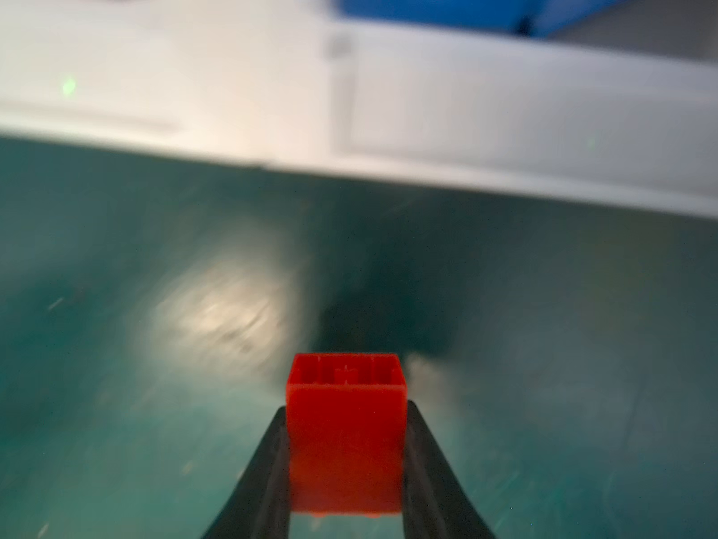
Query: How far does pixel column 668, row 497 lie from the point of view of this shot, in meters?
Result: Seen from the camera, pixel column 668, row 497 lies at a depth of 0.133 meters.
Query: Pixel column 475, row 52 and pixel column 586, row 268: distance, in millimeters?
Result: A string stretched from pixel column 475, row 52 to pixel column 586, row 268 would measure 74 millimeters.
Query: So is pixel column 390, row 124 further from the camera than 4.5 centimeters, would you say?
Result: Yes
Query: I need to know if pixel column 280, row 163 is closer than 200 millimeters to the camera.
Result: Yes
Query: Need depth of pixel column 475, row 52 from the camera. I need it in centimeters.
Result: From the lens, pixel column 475, row 52 is about 8.1 centimeters away.
